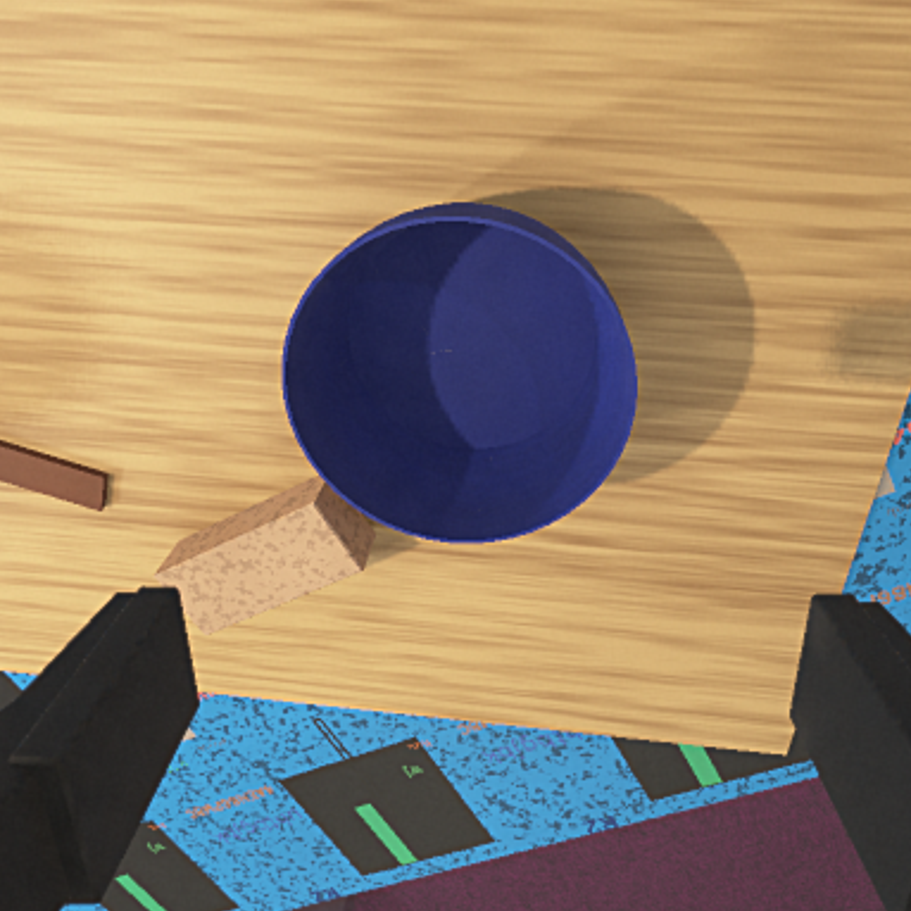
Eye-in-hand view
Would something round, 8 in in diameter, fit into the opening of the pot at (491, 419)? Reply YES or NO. NO
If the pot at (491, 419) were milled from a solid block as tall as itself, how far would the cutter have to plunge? 2 in
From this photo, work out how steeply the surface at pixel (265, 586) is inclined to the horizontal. 0 deg
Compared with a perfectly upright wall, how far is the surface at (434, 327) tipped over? 90 deg
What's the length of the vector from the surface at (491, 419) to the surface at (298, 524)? 3 in
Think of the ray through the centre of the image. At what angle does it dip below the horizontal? 60 deg
